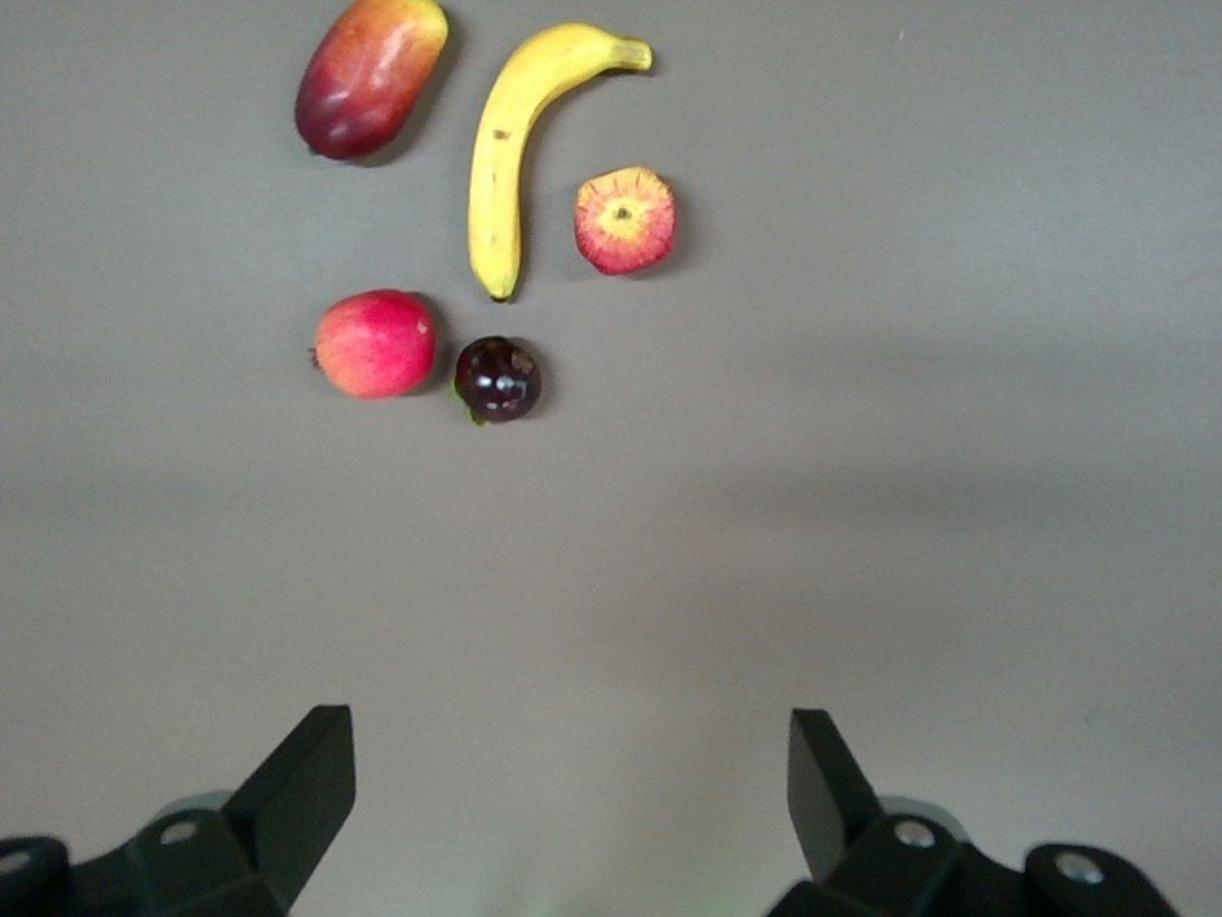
If a tool must reach the smooth pinkish-red round fruit near column 375, row 339 from the side facing the banana, is that right or left, from the camera's view?
Answer:
right
If a printer prints this photo starting from its bottom edge, which of the banana or the dark round fruit near column 499, row 381 gets printed first?
Answer:
the dark round fruit
If you guide a person facing the camera toward the smooth pinkish-red round fruit near column 375, row 339 by clock directions, with 12 straight ahead, is it closer to 3 o'clock or 9 o'clock?
Answer:
3 o'clock
